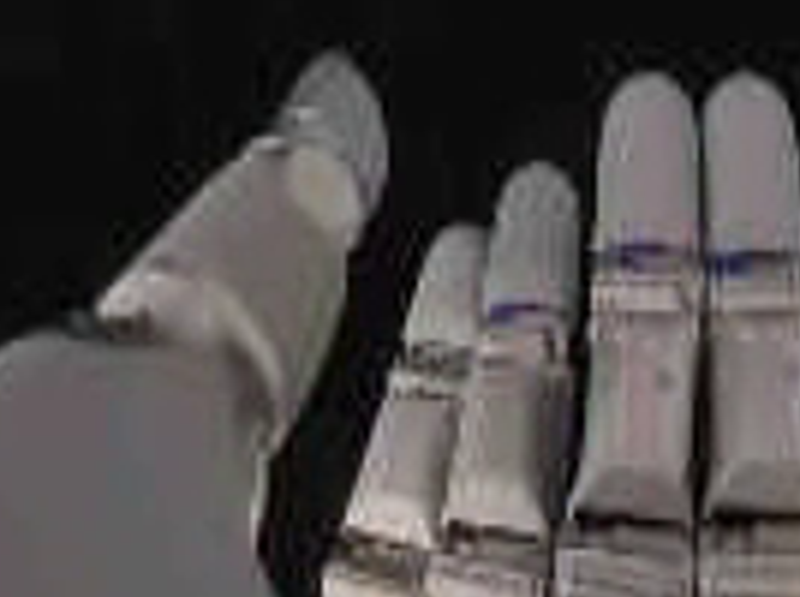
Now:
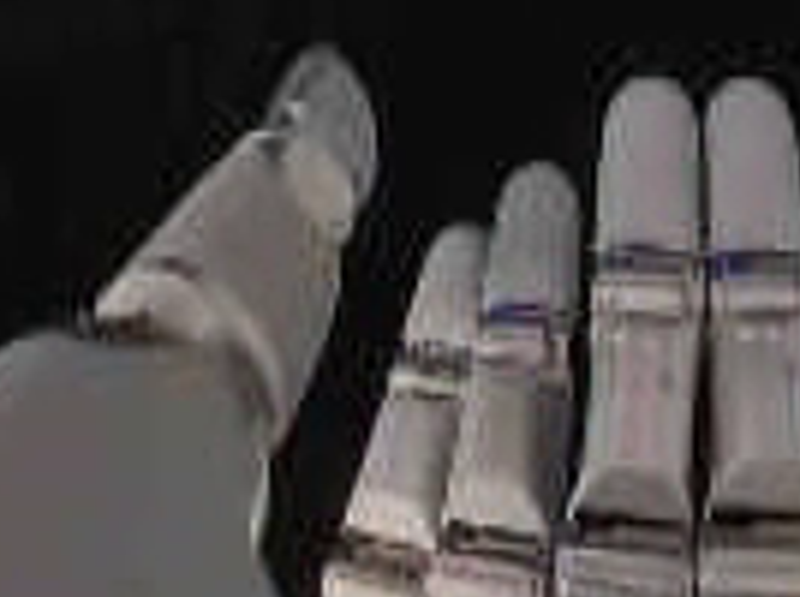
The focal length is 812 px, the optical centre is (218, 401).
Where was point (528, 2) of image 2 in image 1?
out of view
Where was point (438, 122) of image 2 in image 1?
out of view
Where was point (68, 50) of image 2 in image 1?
out of view
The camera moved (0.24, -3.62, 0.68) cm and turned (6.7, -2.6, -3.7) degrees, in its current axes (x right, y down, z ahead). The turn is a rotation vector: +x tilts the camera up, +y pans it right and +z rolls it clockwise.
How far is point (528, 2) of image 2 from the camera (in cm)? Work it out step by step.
Same point in image 1: out of view, so can't triangulate
Depth ≈ 59.9 cm
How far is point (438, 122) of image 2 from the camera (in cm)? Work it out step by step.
Same point in image 1: out of view, so can't triangulate
Depth ≈ 60.5 cm
